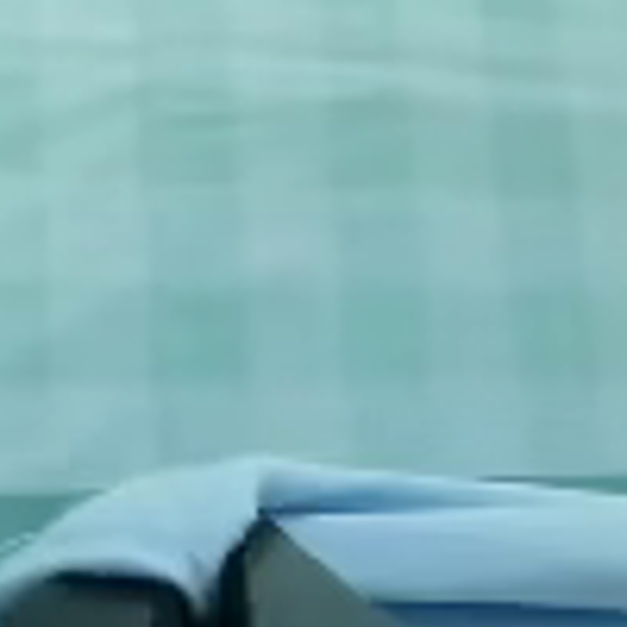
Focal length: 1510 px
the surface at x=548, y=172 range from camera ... 62.0 cm.
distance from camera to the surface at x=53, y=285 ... 52.7 cm.
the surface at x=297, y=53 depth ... 58.8 cm.
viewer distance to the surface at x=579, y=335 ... 61.3 cm.
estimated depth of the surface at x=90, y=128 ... 54.6 cm.
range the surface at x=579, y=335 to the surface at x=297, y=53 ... 16.0 cm.
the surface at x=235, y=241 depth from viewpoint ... 55.9 cm.
